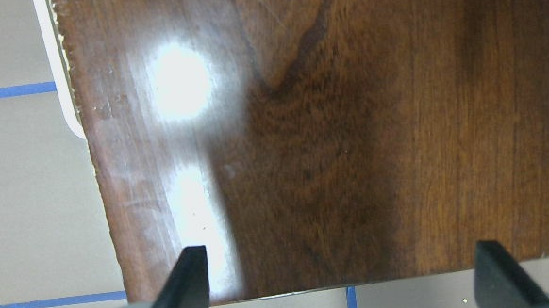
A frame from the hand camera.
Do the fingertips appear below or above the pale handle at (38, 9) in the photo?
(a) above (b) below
b
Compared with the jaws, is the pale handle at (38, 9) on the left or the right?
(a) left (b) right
a
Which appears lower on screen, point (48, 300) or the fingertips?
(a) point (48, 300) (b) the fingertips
a
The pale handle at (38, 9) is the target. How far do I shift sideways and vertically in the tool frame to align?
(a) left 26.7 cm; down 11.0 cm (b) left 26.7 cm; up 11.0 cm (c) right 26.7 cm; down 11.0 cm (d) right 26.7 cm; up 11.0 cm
b
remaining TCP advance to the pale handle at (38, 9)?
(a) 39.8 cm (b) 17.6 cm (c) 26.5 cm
c
